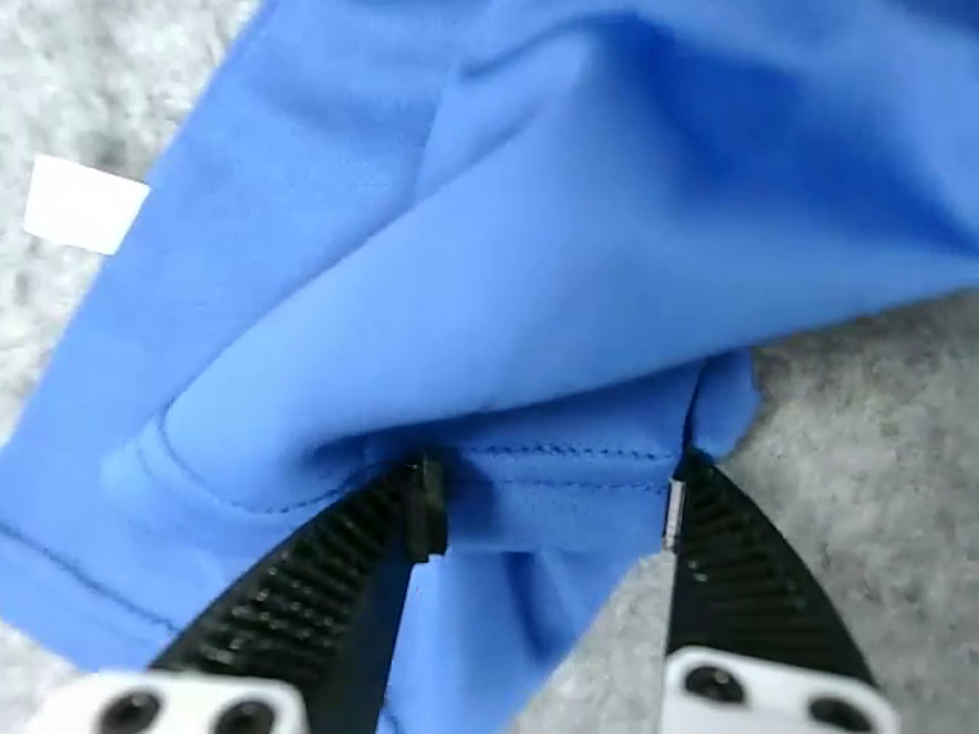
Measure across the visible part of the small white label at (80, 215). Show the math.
Real size: about 1.6 cm
Edge pixels: (73, 246), (92, 169)
Apparent size = sqrt((92 - 73)^2 + (246 - 169)^2) = 79 px
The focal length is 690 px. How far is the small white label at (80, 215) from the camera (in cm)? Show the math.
Distance from the camera = focal length * real size / apparent size = 690 * 1.6 / 79 = 14.0 cm
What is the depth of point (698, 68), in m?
0.12
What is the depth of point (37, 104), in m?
0.14
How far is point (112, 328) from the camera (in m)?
0.14
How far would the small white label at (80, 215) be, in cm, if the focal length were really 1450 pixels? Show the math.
Distance from the camera = focal length * real size / apparent size = 1450 * 1.6 / 79 = 29.4 cm
